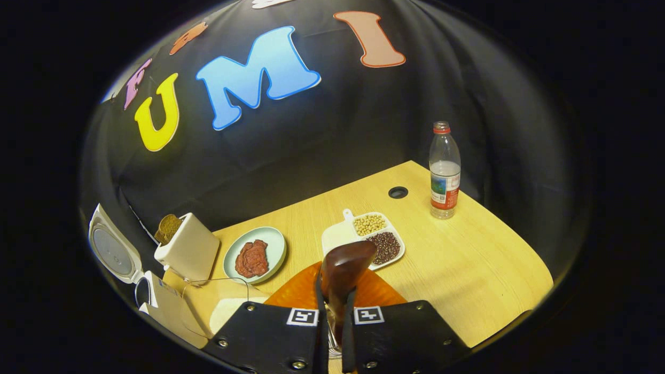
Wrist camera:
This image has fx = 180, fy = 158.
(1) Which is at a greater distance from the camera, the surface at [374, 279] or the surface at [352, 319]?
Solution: The surface at [374, 279].
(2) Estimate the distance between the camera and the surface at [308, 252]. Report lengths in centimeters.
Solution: 35 cm.
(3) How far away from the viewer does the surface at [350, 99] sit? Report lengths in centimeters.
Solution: 39 cm.
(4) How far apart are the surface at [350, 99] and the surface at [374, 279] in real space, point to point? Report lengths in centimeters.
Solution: 43 cm.
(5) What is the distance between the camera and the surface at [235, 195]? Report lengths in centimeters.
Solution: 49 cm.
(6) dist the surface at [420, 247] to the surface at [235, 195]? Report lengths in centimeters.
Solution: 53 cm.
